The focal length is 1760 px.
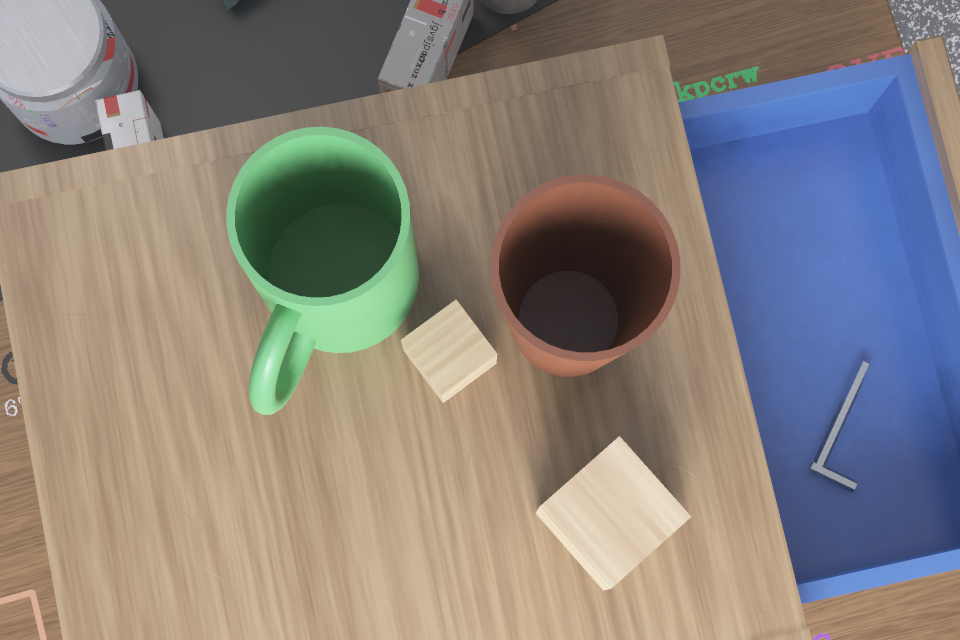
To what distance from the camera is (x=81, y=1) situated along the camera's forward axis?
1.04 m

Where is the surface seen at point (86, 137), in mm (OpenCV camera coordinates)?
(-249, -115, 1113)

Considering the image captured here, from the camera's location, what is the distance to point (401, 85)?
1.06 metres

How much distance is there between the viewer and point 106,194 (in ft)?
2.42

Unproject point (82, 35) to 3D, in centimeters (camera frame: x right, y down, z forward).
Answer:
(-23.4, -16.7, 103.6)

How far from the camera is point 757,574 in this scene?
713mm

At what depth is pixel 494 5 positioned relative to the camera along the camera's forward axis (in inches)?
44.47

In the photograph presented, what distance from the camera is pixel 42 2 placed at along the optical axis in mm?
1040

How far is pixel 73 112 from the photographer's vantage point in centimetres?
106.3

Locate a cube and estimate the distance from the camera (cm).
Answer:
(612, 514), 67.6 cm

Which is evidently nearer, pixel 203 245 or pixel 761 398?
pixel 203 245

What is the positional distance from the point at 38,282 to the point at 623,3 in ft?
1.76

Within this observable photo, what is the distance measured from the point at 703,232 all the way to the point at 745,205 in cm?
9.9

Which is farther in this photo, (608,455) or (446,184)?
(446,184)

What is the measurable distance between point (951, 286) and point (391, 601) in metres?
0.28

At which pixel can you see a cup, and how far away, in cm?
(583,272), 72.8 cm

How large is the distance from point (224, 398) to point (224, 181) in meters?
0.09

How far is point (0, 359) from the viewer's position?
3.631 ft
